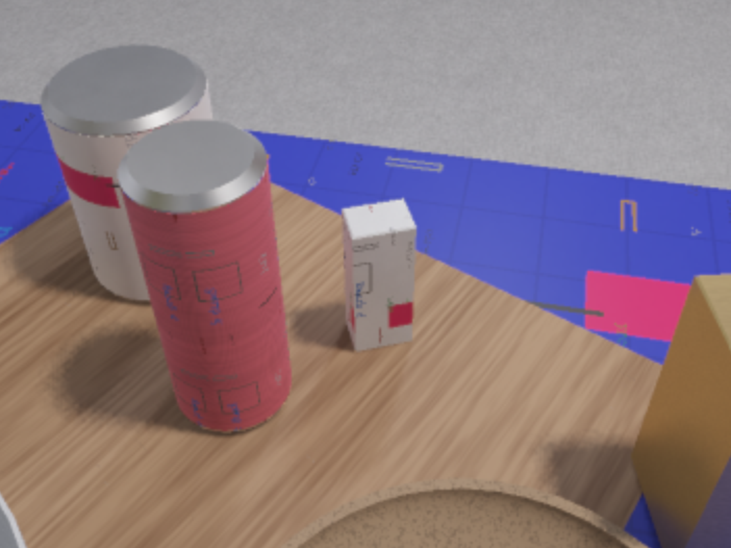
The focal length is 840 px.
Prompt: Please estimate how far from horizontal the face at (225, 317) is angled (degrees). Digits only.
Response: 90

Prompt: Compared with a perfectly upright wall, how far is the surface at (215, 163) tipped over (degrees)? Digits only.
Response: 90

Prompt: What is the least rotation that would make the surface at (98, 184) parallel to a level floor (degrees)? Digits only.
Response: 90

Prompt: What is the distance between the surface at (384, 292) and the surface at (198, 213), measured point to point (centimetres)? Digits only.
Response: 12.2

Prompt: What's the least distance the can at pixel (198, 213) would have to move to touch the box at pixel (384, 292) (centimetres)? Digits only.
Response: 3.3

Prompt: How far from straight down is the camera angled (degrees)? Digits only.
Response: 46

